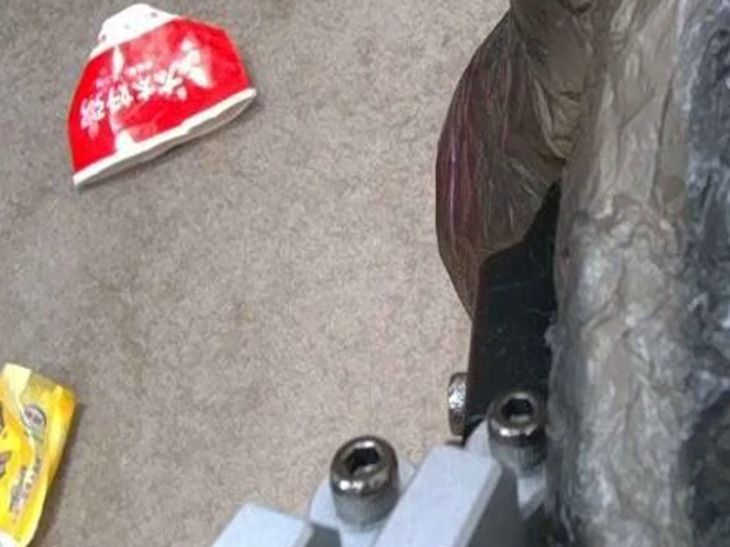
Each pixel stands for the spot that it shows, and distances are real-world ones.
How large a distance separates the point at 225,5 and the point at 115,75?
145 mm

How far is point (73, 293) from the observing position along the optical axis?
2.214 ft

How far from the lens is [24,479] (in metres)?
0.594

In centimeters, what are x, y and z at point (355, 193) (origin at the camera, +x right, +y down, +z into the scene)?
(-0.6, -4.9, 68.9)

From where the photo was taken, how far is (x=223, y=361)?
623mm

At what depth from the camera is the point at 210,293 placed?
0.656 metres

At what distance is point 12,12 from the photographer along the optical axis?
880 millimetres

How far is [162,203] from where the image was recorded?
0.715 meters

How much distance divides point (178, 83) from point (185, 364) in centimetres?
21.0

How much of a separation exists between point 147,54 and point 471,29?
289 mm

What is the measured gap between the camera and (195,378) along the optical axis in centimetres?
62.0

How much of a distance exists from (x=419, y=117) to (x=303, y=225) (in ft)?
0.420

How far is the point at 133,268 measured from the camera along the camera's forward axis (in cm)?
68.1

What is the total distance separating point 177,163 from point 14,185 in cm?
13.1

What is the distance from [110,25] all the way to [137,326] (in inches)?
9.41

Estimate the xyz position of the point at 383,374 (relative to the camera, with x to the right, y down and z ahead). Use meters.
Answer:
(0.015, 0.054, 0.597)

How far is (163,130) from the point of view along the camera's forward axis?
2.407 ft

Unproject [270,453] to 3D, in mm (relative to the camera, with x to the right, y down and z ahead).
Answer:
(-60, 89, 580)
